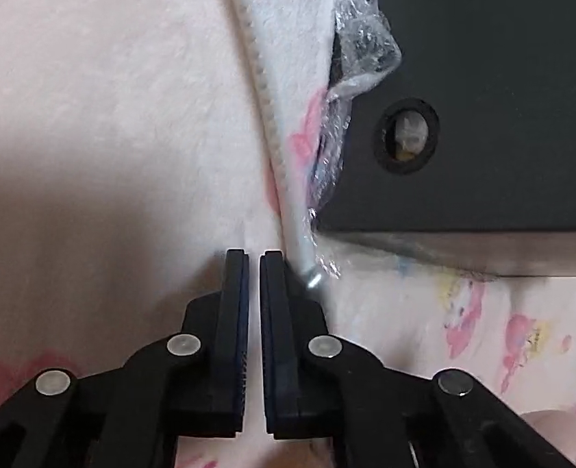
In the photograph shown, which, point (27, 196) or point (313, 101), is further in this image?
point (313, 101)

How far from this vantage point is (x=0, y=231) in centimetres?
8.1

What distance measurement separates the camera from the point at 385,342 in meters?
0.177

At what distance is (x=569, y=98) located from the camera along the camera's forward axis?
0.089 meters

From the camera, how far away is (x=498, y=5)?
0.103 meters

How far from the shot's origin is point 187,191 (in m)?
0.112

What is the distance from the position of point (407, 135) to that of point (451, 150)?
0.053 ft

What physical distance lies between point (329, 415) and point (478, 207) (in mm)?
66

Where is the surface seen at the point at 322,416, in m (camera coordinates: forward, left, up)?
(0.074, -0.007, -0.034)

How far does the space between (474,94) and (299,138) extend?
5.7 centimetres

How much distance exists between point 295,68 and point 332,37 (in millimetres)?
23

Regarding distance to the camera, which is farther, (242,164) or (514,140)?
(242,164)

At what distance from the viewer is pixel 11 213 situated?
3.23 inches

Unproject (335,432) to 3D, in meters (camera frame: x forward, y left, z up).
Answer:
(0.073, -0.010, -0.038)

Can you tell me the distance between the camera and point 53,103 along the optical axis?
0.275 feet

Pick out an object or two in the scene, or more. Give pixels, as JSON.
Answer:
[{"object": "white watch band", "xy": [253, 52]}]

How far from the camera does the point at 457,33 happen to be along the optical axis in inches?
4.45

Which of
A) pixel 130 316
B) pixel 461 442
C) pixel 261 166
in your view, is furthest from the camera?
pixel 261 166
